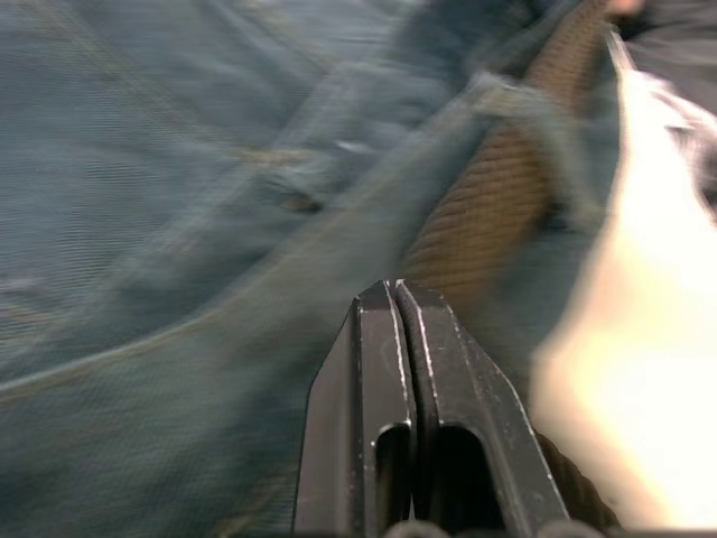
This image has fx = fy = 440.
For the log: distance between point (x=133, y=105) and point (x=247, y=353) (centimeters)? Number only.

9.1

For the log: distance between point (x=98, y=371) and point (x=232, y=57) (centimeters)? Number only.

12.8

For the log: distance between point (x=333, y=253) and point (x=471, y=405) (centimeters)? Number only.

6.0

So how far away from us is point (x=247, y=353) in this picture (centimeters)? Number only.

9.5

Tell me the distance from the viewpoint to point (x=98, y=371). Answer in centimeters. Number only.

8.4

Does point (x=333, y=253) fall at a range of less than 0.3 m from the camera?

yes

